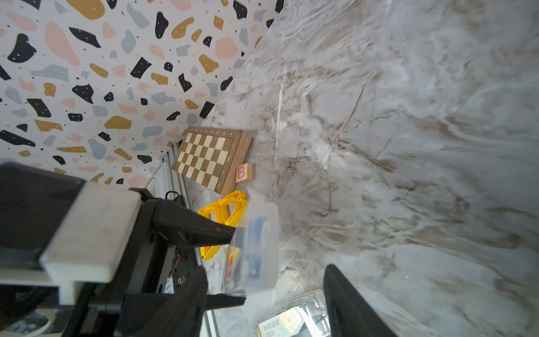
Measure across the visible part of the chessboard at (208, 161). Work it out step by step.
Physical size ≈ 11.9 cm
Edges: (201, 184), (220, 128)
Apparent size = √((220 − 201)² + (184 − 128)²) = 59 px
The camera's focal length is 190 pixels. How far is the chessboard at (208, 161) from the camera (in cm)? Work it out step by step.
Depth = focal length × physical size / apparent size = 190 × 11.9 / 59 = 38.3 cm
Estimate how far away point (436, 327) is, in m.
0.159
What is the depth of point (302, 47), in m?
0.374
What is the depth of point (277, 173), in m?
0.317
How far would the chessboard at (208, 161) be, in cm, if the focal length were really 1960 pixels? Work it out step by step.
Depth = focal length × physical size / apparent size = 1960 × 11.9 / 59 = 395.3 cm
